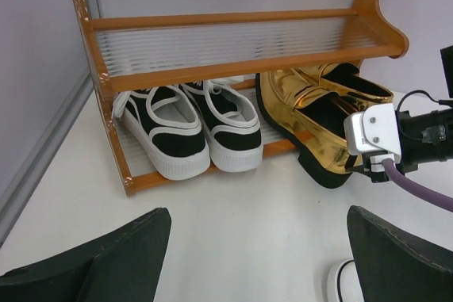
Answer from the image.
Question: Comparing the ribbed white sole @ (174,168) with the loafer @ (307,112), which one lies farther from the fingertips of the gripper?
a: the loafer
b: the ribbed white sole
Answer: a: the loafer

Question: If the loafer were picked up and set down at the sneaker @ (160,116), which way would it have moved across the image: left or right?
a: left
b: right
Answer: a: left

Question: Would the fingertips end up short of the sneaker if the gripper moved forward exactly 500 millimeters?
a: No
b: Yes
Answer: a: No

